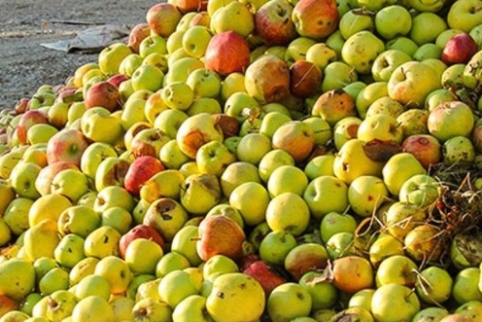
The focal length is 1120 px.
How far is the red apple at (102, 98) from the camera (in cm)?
357.4
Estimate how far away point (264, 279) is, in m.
2.65
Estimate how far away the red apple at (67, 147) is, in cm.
332.6
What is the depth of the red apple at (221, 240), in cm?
271.3
